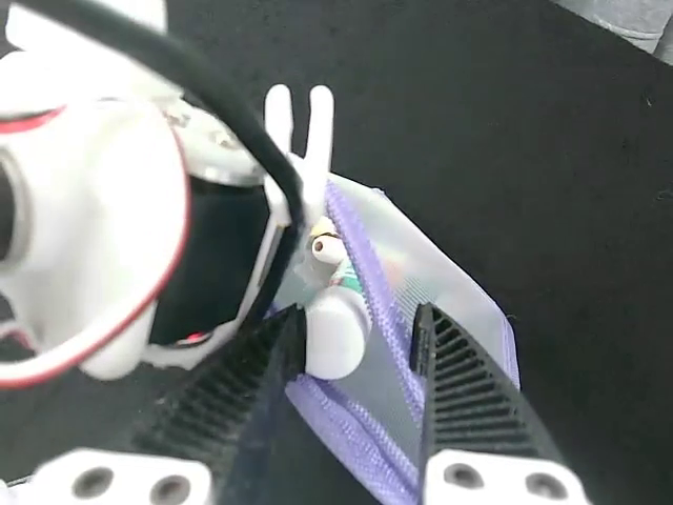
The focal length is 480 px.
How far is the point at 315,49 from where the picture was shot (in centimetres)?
38.2

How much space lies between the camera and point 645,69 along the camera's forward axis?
36.1 cm

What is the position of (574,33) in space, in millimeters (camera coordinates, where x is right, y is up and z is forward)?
(191, 168, 375)

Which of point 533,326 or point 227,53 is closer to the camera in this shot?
point 533,326

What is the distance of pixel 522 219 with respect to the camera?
329mm

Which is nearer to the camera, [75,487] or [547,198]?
[75,487]

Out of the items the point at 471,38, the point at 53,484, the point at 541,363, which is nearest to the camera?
the point at 53,484

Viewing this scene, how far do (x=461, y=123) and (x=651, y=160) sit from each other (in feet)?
0.441

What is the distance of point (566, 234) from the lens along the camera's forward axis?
0.324m

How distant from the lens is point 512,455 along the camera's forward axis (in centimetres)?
8.3

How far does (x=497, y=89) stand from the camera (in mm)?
362

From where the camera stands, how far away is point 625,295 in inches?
12.16

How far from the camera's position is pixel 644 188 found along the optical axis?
33.1 centimetres

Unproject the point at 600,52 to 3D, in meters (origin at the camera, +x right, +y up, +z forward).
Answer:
(0.208, 0.151, 0.368)

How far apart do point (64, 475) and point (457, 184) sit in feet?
1.006

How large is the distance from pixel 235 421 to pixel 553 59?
37.9 centimetres

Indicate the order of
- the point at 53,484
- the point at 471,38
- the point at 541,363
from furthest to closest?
the point at 471,38 → the point at 541,363 → the point at 53,484

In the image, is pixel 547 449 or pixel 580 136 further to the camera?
pixel 580 136

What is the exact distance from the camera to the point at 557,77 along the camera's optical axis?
363 millimetres

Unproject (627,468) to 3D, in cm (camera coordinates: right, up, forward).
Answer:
(17.3, -12.9, 27.7)

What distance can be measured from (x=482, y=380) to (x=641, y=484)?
25.2 centimetres

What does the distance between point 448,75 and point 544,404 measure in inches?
9.61

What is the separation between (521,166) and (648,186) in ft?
0.283
